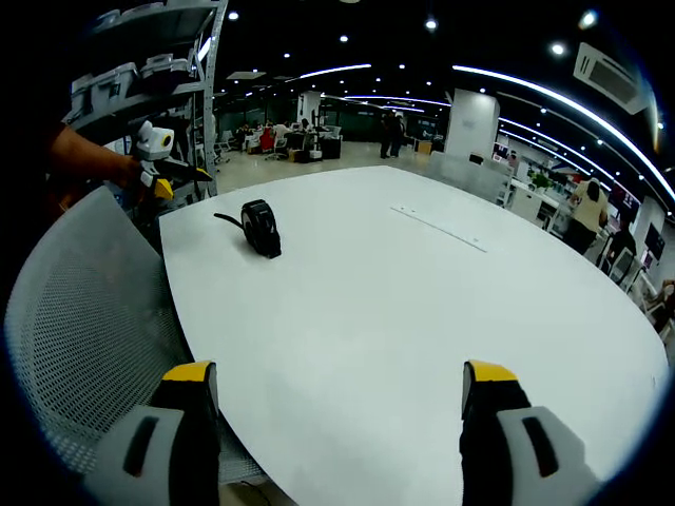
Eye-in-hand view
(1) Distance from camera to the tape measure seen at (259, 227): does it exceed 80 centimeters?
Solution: no
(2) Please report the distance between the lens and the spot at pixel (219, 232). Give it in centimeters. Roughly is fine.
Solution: 45 centimeters
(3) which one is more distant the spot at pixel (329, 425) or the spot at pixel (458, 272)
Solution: the spot at pixel (458, 272)
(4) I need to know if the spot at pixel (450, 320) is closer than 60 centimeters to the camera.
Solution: yes
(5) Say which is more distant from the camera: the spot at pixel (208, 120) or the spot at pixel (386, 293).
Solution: the spot at pixel (208, 120)
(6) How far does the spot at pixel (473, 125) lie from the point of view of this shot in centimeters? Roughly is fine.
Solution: 424 centimeters
